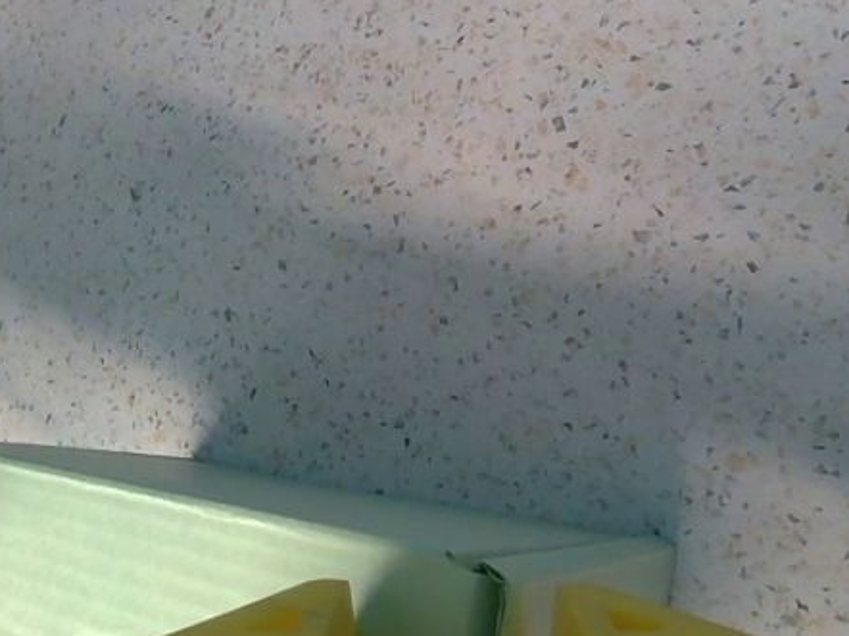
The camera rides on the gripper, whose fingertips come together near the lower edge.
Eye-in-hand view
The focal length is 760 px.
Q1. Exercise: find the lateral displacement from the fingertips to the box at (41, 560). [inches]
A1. Left 2.7 in

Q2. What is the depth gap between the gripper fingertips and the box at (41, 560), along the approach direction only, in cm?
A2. 2.8 cm

